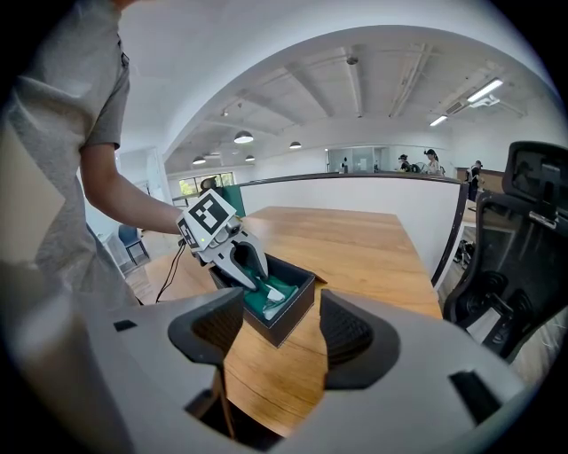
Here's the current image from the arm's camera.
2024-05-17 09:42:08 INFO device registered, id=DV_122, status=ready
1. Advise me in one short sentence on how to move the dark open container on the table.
Grip it by its sides and keep it level so that nothing inside falls out.
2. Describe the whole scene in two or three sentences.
A person in a grey T-shirt stands at a wooden table, where a white gripper-like device with a black-and-white marker reaches into a dark open box with green material inside. A black mesh office chair is on the right, and a low white partition stands behind the table. Beyond it is a bright, open room with ceiling lights and a few people in the background.
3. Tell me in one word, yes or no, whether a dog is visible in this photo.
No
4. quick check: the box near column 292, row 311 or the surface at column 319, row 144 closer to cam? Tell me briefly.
Pretty sure it's the box near column 292, row 311.
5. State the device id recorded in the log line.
The device id is DV_122.
